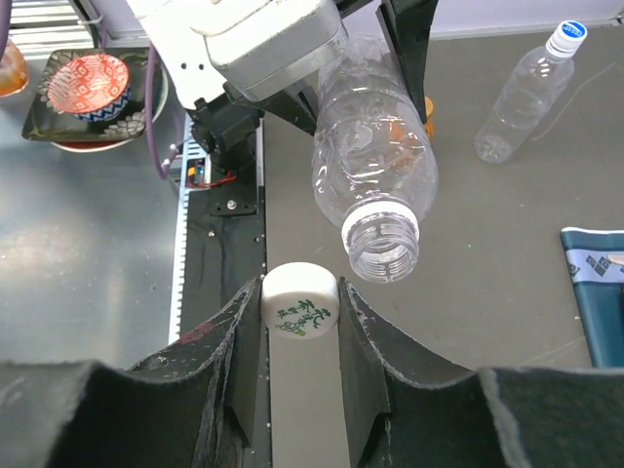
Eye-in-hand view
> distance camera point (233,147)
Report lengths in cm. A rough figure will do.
approx. 52 cm
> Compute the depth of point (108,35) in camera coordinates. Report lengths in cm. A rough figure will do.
approx. 71 cm
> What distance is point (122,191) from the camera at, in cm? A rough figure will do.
approx. 58 cm
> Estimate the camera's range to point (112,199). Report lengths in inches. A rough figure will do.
approx. 23 in
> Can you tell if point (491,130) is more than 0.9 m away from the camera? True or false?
false
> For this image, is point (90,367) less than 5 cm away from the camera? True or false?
true
